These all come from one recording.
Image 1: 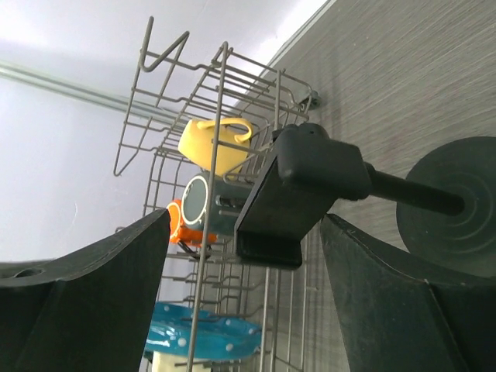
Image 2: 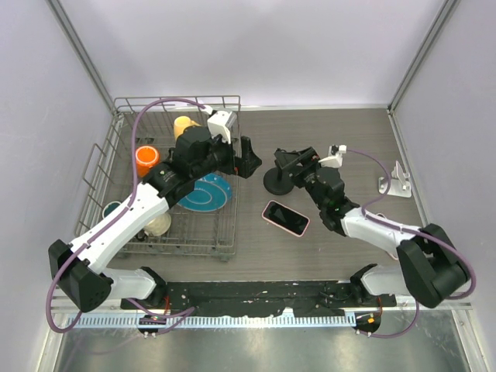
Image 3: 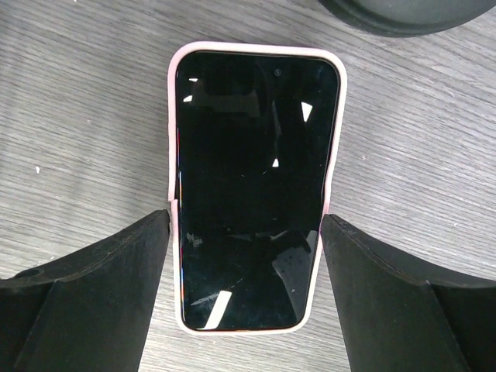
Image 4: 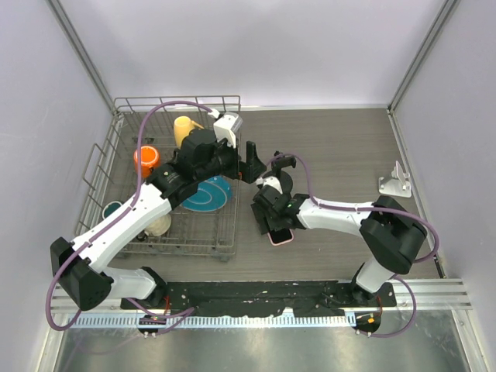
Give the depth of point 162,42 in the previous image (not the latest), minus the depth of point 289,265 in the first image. -2.6 centimetres
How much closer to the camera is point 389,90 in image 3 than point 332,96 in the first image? 27.4 centimetres
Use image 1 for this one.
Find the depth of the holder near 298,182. Approximately 10.8 centimetres
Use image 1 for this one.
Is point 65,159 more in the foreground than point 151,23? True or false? False
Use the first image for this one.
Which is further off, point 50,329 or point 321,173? Point 321,173
